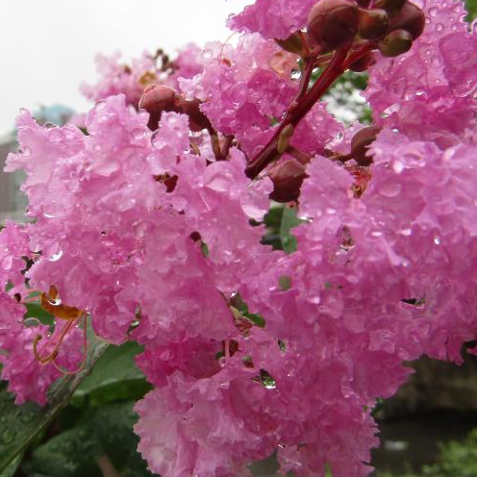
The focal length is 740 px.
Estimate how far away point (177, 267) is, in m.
0.157
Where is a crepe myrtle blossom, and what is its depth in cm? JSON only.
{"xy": [214, 193], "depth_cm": 15.6}
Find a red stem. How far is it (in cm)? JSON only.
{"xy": [306, 100], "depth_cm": 18.7}
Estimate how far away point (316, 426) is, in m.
0.175
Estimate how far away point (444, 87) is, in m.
0.181
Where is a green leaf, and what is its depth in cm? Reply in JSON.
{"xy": [21, 420], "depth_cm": 19.1}
